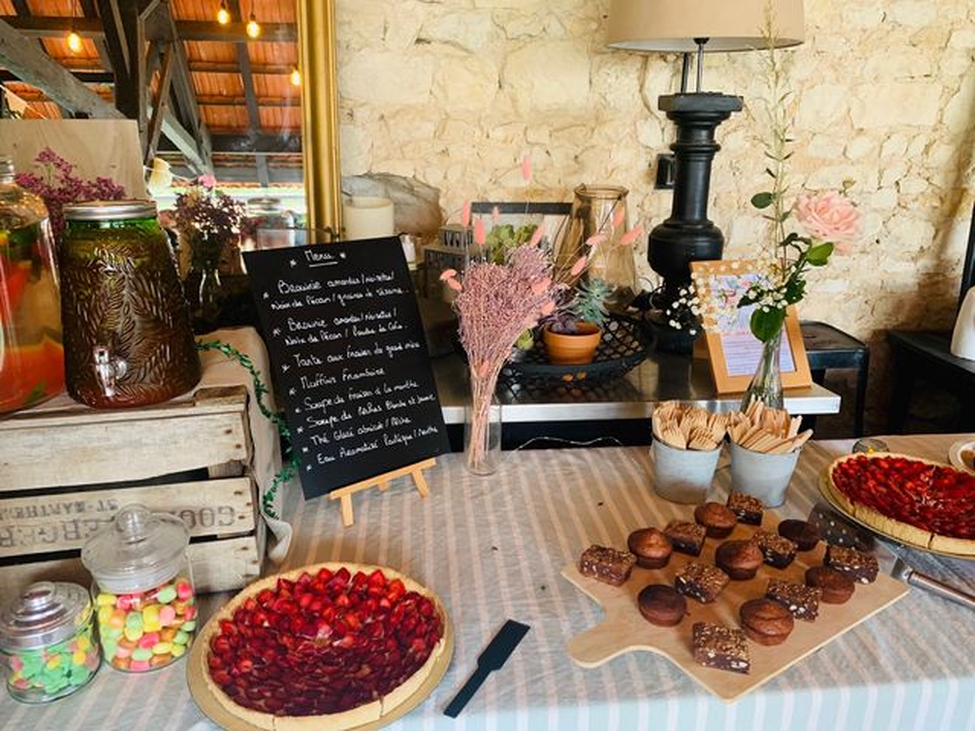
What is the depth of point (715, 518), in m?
1.062
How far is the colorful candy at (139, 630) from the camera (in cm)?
84.7
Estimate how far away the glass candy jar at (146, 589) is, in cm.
84.7
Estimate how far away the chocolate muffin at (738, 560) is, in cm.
96.9
